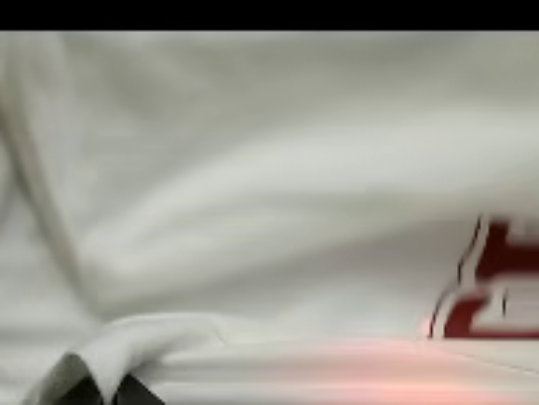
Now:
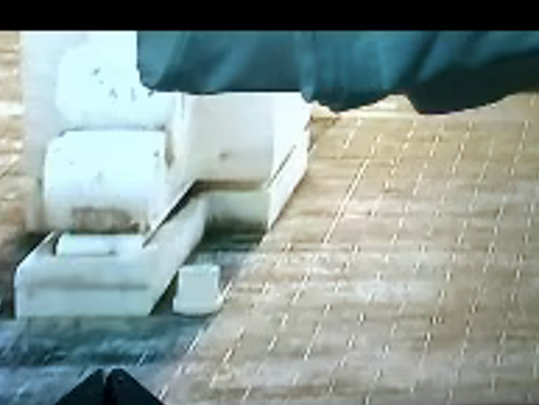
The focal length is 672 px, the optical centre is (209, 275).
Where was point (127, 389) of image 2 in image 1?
on the gripper
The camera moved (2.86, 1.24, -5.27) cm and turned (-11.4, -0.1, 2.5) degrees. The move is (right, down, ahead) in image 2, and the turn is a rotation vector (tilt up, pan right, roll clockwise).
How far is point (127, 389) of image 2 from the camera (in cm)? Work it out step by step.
Match in image 1: it moves with the camera, so can't triangulate
Estimated depth ≈ 14.8 cm
